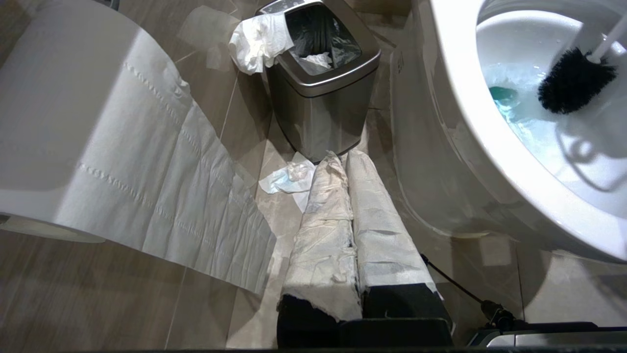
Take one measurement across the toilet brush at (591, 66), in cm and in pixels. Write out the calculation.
Physical size: about 7.7 cm
Endpoints: (574, 48), (607, 84)
Apparent size = sqrt((607 - 574)^2 + (84 - 48)^2) = 49 px
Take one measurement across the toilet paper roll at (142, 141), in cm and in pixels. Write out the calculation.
Physical size: about 9.9 cm
Endpoints: (112, 240), (168, 57)
Apparent size = sqrt((168 - 112)^2 + (240 - 57)^2) = 191 px
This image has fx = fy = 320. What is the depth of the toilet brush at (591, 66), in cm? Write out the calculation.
Distance = focal length * physical size / apparent size = 320 * 7.7 / 49 = 50.3 cm
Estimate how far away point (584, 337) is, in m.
0.42
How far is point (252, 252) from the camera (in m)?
0.41
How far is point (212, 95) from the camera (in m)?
0.49
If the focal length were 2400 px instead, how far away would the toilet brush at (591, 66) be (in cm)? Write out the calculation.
Distance = focal length * physical size / apparent size = 2400 * 7.7 / 49 = 377.1 cm
